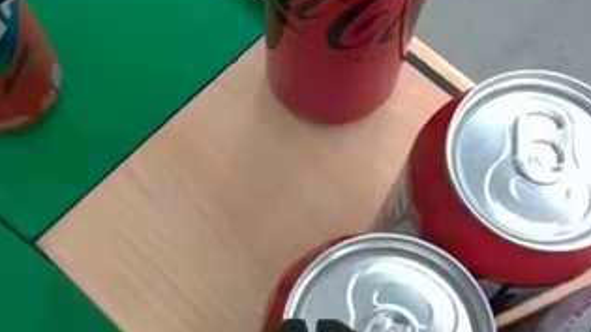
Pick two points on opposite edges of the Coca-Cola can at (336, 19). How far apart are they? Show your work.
True span ≈ 6.0 cm
Endpoints: (265, 19), (415, 19)
Span in the image = 415 − 265 = 150 px
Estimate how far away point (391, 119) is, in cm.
30.2
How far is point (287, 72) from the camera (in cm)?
27.3
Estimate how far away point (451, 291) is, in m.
0.15
